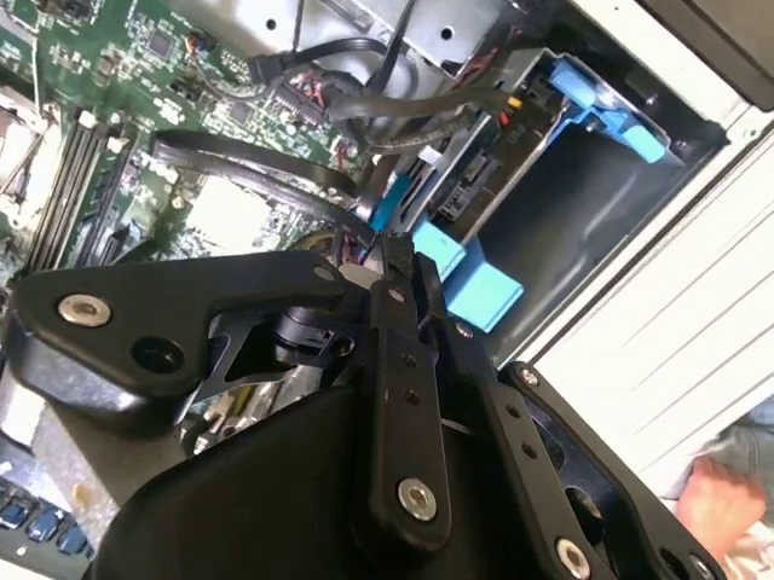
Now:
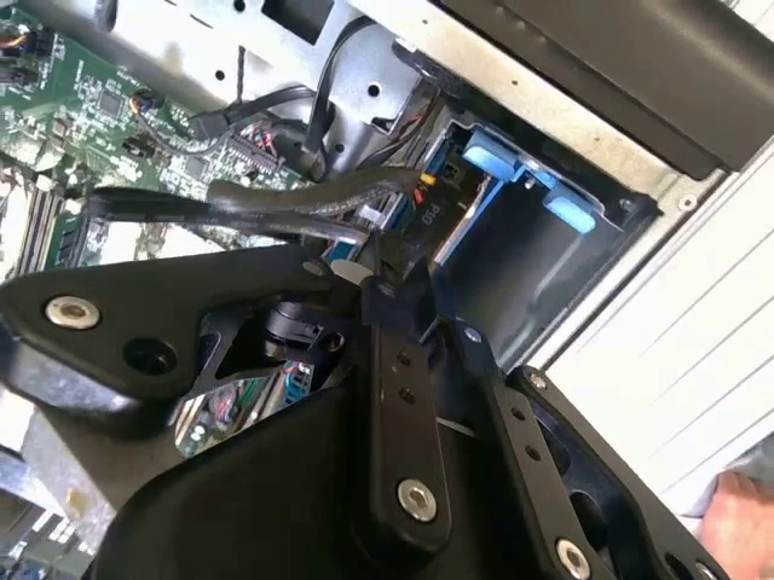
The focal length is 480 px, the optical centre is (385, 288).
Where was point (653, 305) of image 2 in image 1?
[661, 277]
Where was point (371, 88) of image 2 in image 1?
[445, 32]
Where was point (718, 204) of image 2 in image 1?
[728, 183]
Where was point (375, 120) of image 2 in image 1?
[444, 63]
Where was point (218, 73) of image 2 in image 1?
[269, 22]
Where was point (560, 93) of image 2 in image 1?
[655, 21]
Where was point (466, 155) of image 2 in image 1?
[553, 80]
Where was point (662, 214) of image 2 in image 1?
[728, 143]
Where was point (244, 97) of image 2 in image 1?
[301, 43]
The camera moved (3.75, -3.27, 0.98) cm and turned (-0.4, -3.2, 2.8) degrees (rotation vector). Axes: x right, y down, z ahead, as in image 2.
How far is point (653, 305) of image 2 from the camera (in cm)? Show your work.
Match in image 1: (661, 277)
Lens distortion: small
Corrected for the turn = (661, 277) rotated by (0.4, 3.2, -2.8) degrees = (697, 259)
Disparity in y = 259 − 305 = -46 px
Pixels from centre = 259 − 288 = -29 px
Depth = (focal length × move down − pixels from centre × move ahead) / disparity = (480 × (-3.27) − (-29) × 0.98) / (-46) = (-1569.6 − (-28.42)) / (-46) = -1541.18 / (-46) = 33.5 cm
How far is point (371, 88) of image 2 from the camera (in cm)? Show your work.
Match in image 1: (445, 32)
Lens distortion: small
Corrected for the turn = (445, 32) rotated by (0.4, 3.2, -2.8) degrees = (460, 22)
Disparity in x = 460 − 371 = 89 px
Pixels from centre = 460 − 385 = 75 px
Depth = (focal length × move right − pixels from centre × move ahead) / disparity = (480 × 3.75 − 75 × 0.98) / 89 = (1800 − 73.5) / 89 = 1726.5 / 89 = 19.4 cm
